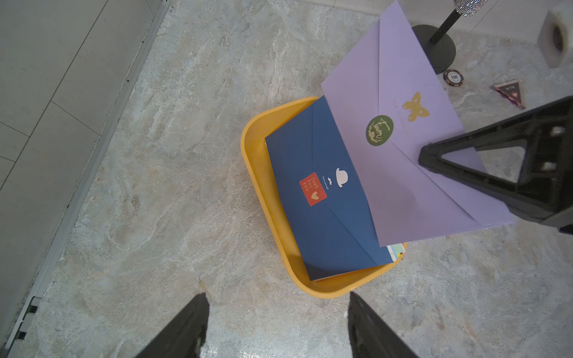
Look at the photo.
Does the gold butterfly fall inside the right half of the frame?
yes
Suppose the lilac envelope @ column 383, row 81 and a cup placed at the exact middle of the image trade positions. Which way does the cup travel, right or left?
right
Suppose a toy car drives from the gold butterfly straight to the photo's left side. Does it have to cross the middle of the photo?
yes
